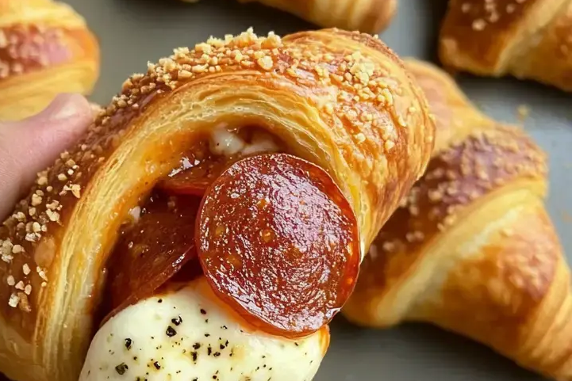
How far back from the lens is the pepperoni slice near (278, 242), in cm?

27.4 cm from the camera.

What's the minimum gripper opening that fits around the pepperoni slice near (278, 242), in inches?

Something like 1.5 in.

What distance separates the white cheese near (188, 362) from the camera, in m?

Maybe 0.274 m.

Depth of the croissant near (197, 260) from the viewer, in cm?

I'd say 28.3 cm.

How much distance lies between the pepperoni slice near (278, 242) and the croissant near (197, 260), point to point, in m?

About 0.020 m apart.

